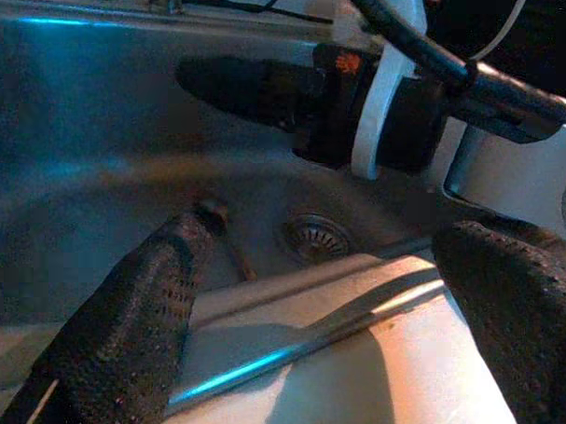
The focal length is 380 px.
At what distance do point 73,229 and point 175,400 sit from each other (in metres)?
0.32

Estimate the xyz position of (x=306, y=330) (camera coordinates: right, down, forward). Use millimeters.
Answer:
(7, 35, 110)

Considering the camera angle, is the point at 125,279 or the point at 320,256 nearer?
the point at 125,279

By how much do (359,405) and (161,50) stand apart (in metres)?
0.39

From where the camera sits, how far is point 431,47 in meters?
0.10

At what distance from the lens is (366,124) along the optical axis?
144 mm

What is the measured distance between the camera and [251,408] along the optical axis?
0.09 meters

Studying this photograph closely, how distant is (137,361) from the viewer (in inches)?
2.54

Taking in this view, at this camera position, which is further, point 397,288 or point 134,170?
point 134,170

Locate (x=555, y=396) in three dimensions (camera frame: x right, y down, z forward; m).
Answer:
(0.044, 0.030, 0.060)

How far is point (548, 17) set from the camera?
1.192 feet

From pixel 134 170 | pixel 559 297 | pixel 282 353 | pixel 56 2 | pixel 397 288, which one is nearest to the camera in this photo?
pixel 559 297

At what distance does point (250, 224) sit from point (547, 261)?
1.233 ft

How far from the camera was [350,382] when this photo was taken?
0.10m

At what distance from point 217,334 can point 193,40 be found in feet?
1.22

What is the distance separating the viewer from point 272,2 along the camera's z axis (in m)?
0.47

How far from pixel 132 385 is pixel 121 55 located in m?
0.38

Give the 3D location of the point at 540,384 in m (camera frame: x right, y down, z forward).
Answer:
(0.043, 0.029, 0.062)

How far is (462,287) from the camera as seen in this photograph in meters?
0.09

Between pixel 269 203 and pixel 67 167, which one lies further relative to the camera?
pixel 269 203

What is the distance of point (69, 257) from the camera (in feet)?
1.10

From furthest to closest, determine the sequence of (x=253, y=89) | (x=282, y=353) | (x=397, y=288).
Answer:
(x=253, y=89) → (x=397, y=288) → (x=282, y=353)

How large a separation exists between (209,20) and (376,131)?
0.34 metres
